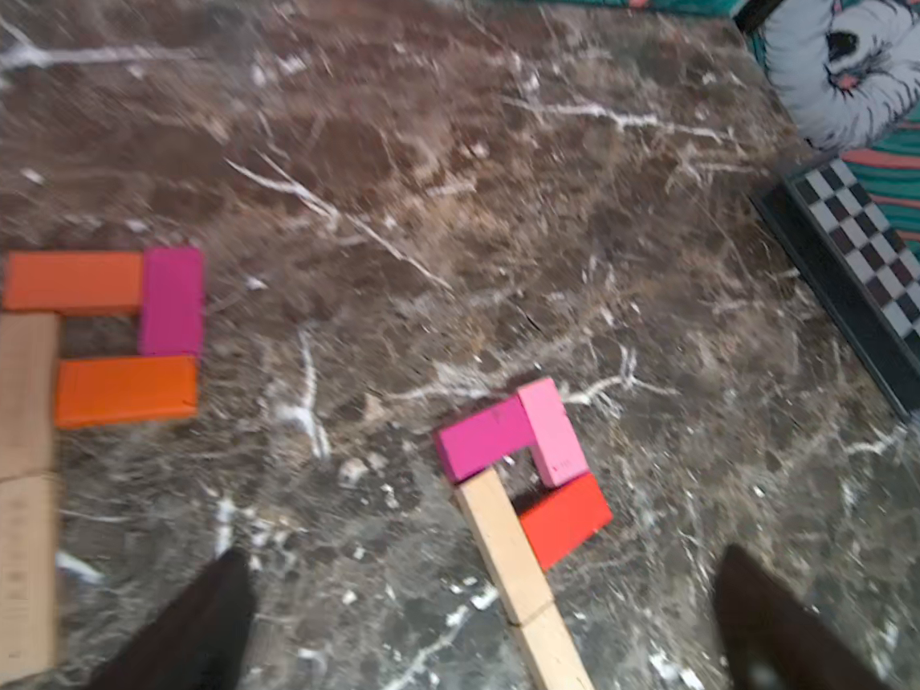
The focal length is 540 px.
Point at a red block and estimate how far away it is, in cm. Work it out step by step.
Position in the image: (567, 516)
Opposite edges: (530, 545), (600, 492)
Span in pixels = √((600 - 530)² + (545 - 492)²) = 88 px
Actual span ≈ 5.6 cm
Depth = focal length × actual span / span in pixels = 540 × 5.6 / 88 = 34.4 cm
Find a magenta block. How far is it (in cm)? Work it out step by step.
Position in the image: (493, 433)
Opposite edges: (442, 460), (527, 419)
Span in pixels = √((527 - 442)² + (460 - 419)²) = 94 px
Actual span ≈ 6.1 cm
Depth = focal length × actual span / span in pixels = 540 × 6.1 / 94 = 35.0 cm
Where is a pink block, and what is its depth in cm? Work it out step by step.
Position in the image: (172, 266)
Opposite edges: (170, 248), (170, 355)
Span in pixels = 355 - 248 = 107 px
Actual span ≈ 5.8 cm
Depth = focal length × actual span / span in pixels = 540 × 5.8 / 107 = 29.3 cm
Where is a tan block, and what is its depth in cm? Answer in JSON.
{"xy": [519, 580], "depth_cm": 30.8}
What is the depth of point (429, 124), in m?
0.445
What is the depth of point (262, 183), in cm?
36.7
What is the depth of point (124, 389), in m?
0.273
